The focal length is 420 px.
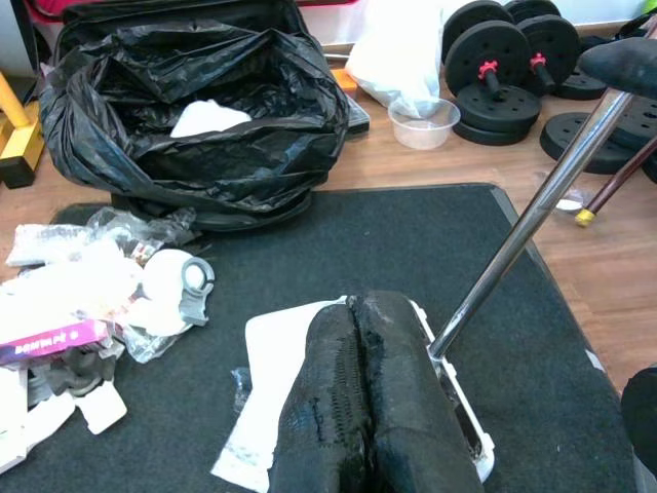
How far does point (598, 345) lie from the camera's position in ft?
2.101

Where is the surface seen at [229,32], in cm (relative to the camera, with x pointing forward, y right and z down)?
(83.9, -21.4, -42.8)

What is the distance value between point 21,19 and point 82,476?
1.069m

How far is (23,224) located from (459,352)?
89.3 centimetres

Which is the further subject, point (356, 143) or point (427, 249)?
point (356, 143)

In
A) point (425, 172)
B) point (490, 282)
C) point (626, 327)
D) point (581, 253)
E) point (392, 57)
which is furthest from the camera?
point (392, 57)

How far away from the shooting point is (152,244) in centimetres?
72.5

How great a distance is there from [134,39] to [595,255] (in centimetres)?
98.4

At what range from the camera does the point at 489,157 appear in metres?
0.984

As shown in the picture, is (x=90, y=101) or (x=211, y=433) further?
(x=90, y=101)

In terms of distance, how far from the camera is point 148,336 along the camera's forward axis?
60.7 centimetres

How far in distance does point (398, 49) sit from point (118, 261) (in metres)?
0.848

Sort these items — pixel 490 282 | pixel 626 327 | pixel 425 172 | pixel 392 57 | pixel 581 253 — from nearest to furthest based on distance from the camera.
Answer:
pixel 490 282, pixel 626 327, pixel 581 253, pixel 425 172, pixel 392 57

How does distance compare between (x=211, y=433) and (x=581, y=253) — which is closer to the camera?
(x=211, y=433)

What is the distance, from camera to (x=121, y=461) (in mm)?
523

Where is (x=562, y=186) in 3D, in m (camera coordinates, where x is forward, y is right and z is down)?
(0.340, 0.185, -0.047)

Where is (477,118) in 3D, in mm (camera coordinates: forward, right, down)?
(997, 341, -300)

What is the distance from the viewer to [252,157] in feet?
2.379

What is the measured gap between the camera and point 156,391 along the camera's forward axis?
1.918ft

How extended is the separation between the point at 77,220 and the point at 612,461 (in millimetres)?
998

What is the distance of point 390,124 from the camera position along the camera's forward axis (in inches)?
42.87

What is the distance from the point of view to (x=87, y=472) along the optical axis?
1.686ft

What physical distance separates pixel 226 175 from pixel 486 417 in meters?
0.561
